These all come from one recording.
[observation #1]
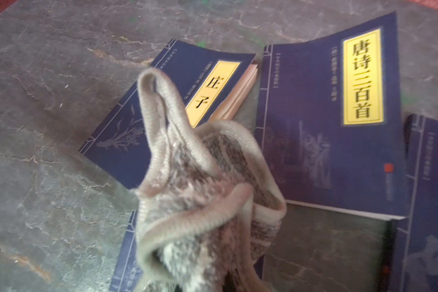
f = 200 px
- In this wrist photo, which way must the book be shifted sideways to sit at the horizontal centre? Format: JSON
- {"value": "left"}
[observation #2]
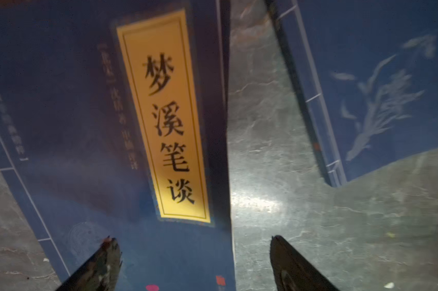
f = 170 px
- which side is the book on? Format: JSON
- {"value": "left"}
